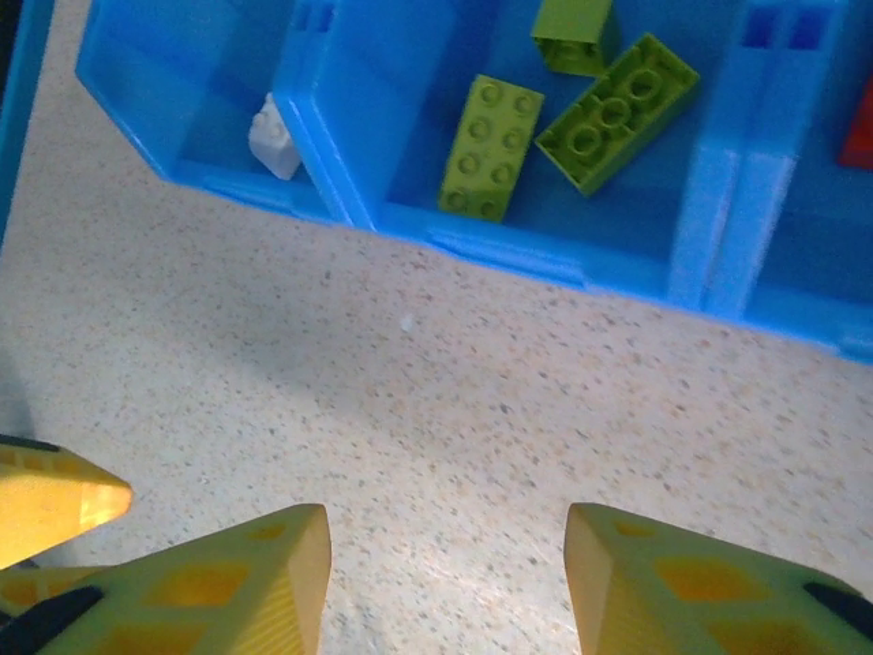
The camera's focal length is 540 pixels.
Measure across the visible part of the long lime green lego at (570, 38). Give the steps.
Actual size ≈ 4.0 cm
Edges: (534, 38), (619, 38)
Apparent size = 619 - 534 = 85 px
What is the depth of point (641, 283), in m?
0.190
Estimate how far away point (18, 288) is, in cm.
48.8
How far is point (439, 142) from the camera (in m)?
0.268
